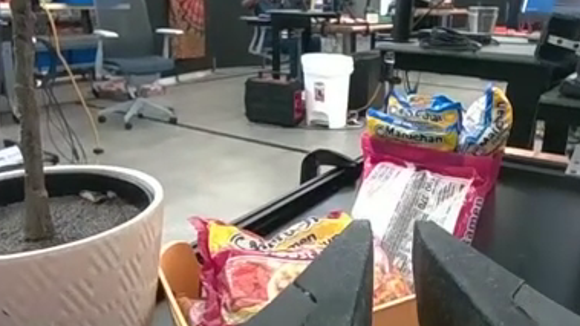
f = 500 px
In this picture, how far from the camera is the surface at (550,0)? 0.99 meters
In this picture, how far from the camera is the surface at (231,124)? 4.45 meters
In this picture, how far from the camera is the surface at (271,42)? 4.65 meters
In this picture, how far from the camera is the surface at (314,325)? 0.06 meters
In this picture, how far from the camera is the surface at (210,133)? 4.19 meters
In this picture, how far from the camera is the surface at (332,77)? 4.17 meters
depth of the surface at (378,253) 0.36 meters
